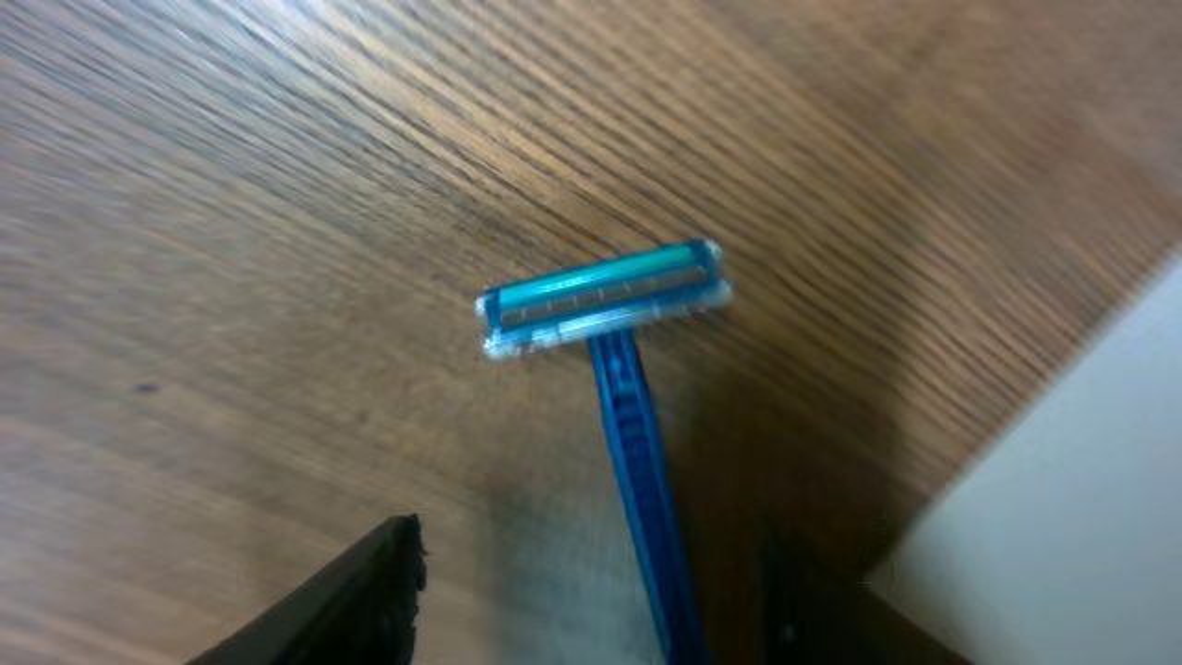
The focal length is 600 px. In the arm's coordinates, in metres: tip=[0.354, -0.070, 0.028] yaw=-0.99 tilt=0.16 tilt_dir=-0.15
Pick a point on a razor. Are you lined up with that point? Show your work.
Razor: at (584, 303)
Going straight down, the gripper lands at: (567, 419)
Error right in the picture ≈ 0.002 m
Error up in the picture ≈ 0.031 m
Picture right, in the arm's axes = (cos(yaw), sin(yaw)) = (cos(-0.99), sin(-0.99)) = (0.549, -0.836)
Picture up, in the arm's axes = (-sin(yaw), cos(yaw)) = (0.836, 0.549)
Move = error right × picture right + error up × picture up = 0.002 × (0.549, -0.836) + 0.031 × (0.836, 0.549) = (0.027, 0.015) m
New position = tip + move = (0.354, -0.070) + (0.027, 0.015) = (0.381, -0.055) m
Distance to move = √(0.027² + 0.015²) = 0.031 m
Lined up (within 0.02 m)? 0.031 ≥ 0.02, so no
